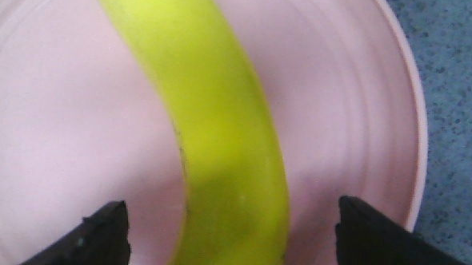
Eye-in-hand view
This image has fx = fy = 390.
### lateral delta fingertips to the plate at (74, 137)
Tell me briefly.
Roughly 6.3cm to the left for the plate at (74, 137).

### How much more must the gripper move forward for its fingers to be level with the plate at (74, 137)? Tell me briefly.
5.5cm along the approach axis.

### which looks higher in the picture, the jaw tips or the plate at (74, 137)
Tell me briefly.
In the picture, the plate at (74, 137) appears higher than the jaw tips.

